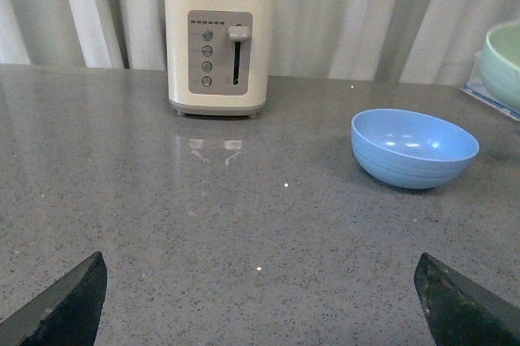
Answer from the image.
Measured at the fingertips, my distance to the green bowl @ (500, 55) is 0.393 meters.
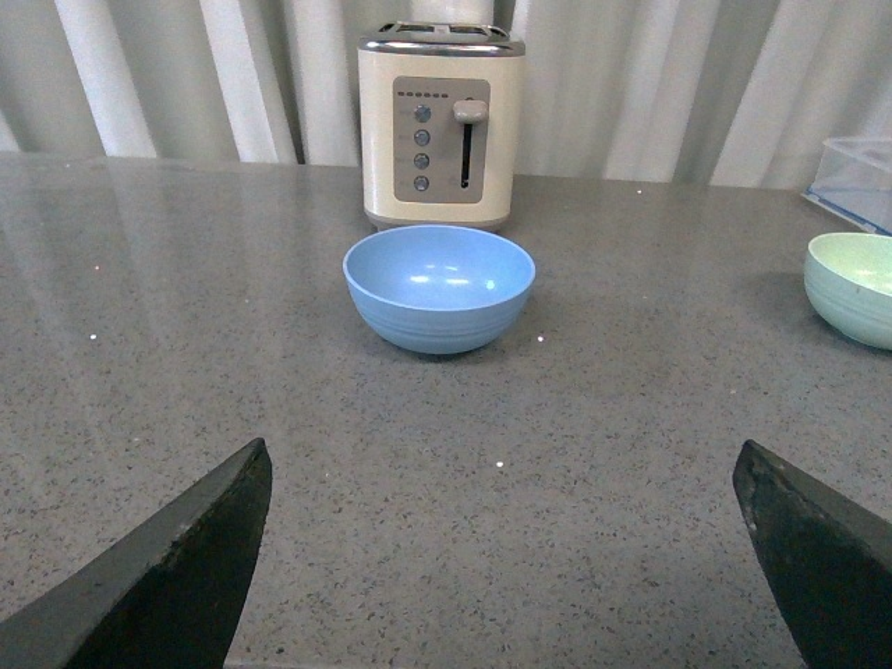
Measured at the fingertips, my distance to the green bowl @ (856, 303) is 0.415 meters.
